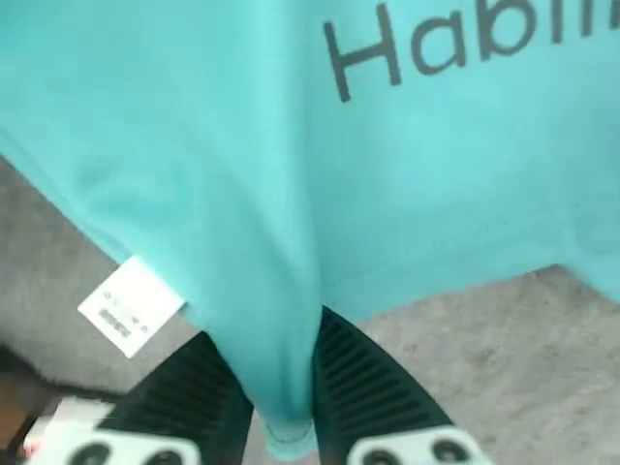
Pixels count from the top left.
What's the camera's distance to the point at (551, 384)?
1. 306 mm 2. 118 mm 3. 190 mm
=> 3.
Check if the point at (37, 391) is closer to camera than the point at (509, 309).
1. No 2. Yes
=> 1.
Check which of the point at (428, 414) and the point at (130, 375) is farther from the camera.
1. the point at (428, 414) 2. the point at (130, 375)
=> 2.
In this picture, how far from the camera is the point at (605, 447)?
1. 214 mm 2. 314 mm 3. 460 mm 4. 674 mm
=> 1.
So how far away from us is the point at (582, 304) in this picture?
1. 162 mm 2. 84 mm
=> 1.
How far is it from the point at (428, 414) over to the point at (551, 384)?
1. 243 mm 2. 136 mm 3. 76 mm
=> 2.
